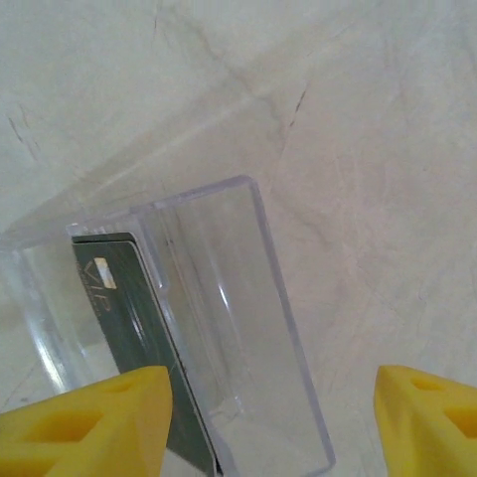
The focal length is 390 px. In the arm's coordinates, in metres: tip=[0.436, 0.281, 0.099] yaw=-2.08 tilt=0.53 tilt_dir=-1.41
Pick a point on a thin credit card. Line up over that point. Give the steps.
Thin credit card: at (110, 267)
Going straight down, the gripper lands at: (189, 297)
Gap right in the picture ≈ -0.032 m
Gap up in the picture ≈ 0.022 m
Picture right, in the arm's axes = (cos(yaw), sin(yaw)) = (cos(-2.08), sin(-2.08)) = (-0.487, -0.873)
Picture up, in the arm's axes = (-sin(yaw), cos(yaw)) = (0.873, -0.487)
Move = gap right * picture right + gap up * picture up = -0.032 * (-0.487, -0.873) + 0.022 * (0.873, -0.487) = (0.035, 0.017) m
Target = tip + move = (0.436, 0.281) + (0.035, 0.017) = (0.471, 0.298) m
Length of the move = sqrt(0.035^2 + 0.017^2) = 0.039 m
Lined up to begin with (within 0.02 m)? 0.039 >= 0.02, so no
